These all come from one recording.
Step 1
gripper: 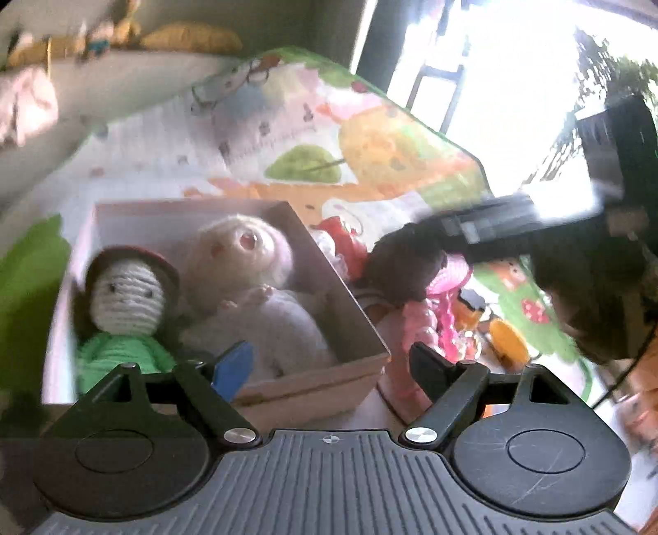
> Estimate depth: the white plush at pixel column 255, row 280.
approx. 8.3 in
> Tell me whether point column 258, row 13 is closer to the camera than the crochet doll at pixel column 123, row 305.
nope
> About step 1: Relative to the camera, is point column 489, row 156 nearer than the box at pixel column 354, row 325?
nope
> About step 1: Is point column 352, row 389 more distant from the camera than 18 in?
nope
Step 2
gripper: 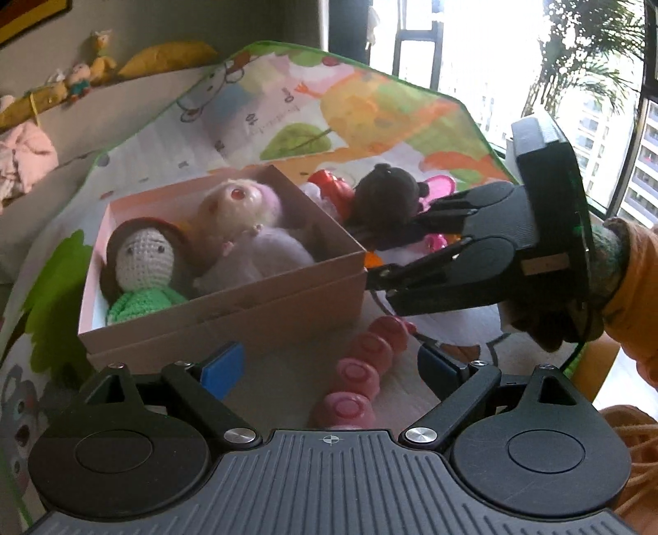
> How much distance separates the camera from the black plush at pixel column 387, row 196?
approx. 11.7 in
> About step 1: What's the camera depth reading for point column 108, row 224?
approx. 8.6 in
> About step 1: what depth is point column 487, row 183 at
approx. 25.1 in
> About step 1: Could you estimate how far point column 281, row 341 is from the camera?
approx. 7.4 in
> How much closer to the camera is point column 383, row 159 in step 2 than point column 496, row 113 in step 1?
61.5 in
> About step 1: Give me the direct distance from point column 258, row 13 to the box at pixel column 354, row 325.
approx. 53.7 in
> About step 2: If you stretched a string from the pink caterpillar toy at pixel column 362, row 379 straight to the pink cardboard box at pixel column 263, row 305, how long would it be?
approx. 2.9 in
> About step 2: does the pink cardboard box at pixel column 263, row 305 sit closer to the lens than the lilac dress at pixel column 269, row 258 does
yep
